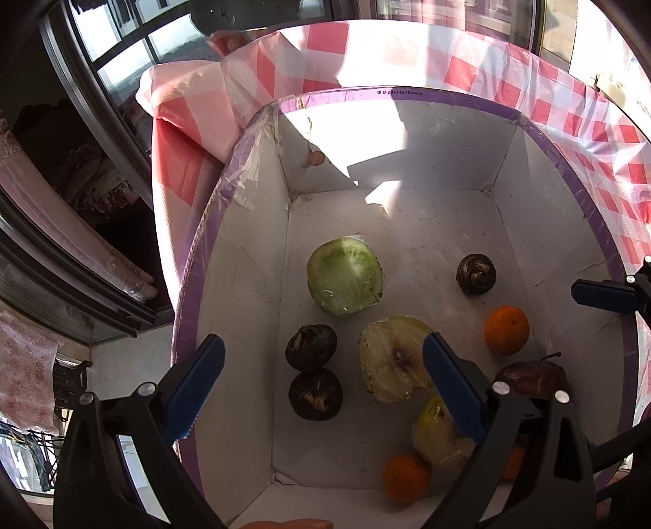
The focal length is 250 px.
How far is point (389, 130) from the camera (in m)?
0.205
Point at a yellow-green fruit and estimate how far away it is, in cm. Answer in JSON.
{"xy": [389, 346], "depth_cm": 16.4}
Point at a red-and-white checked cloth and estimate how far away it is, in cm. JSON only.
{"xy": [202, 103], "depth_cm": 11.7}
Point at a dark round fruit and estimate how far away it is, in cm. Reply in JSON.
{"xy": [315, 395], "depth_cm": 16.2}
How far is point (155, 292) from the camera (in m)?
1.059
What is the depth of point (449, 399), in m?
0.073
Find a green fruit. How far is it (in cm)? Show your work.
Pixel: (344, 272)
Edges: (327, 243), (360, 310)
Size in the image = sqrt((360 - 327)^2 + (310 - 243)^2) = 75 px
True size ≈ 6.0 cm
Depth = focal length * true size / size in the image = 250 * 6.0 / 75 = 20.0 cm
